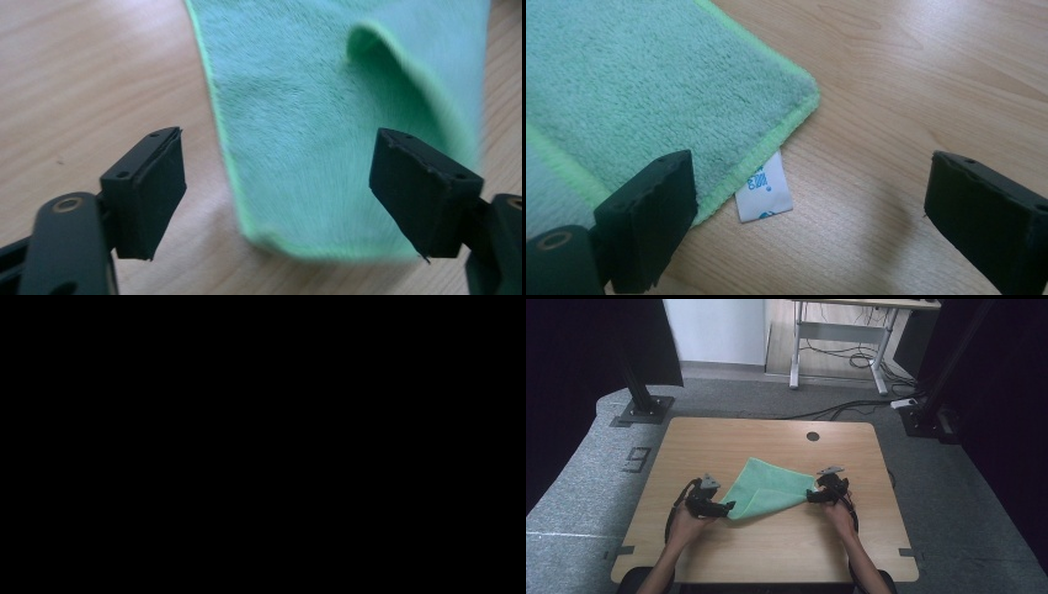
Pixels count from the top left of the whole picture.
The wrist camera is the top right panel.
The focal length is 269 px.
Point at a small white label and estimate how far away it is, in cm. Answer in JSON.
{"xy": [765, 194], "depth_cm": 10.3}
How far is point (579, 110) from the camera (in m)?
0.110
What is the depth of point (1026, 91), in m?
0.136
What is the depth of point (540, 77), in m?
0.114
